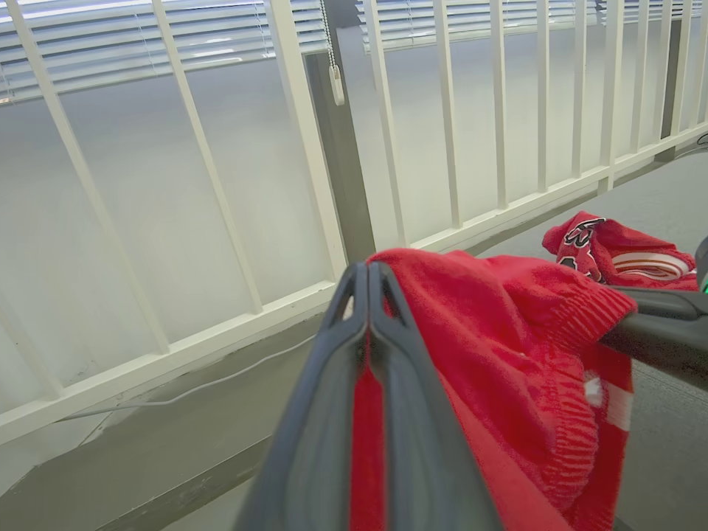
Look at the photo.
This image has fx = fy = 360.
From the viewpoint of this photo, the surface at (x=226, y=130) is 881 mm away.
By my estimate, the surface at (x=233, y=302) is 1015 mm from the camera.
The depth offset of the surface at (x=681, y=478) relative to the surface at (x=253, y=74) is -512 mm.
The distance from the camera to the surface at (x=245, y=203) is 960 mm.
